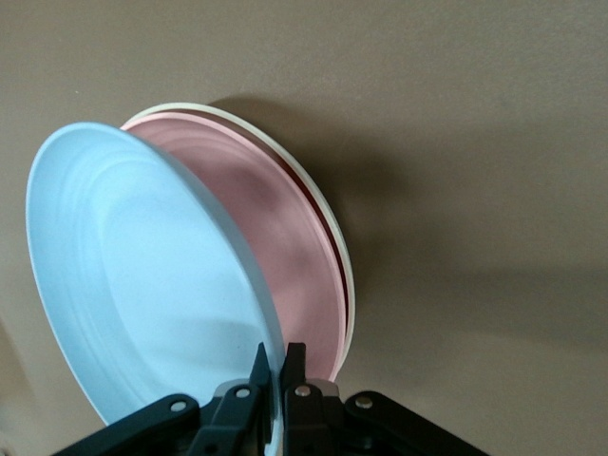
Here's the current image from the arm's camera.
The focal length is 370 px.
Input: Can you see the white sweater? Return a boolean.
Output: false
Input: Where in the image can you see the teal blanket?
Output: not in the image
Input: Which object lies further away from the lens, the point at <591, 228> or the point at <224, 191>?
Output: point at <224, 191>
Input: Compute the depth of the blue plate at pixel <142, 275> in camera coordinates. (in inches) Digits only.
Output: 8.4
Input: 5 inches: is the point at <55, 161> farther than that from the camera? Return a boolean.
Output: true
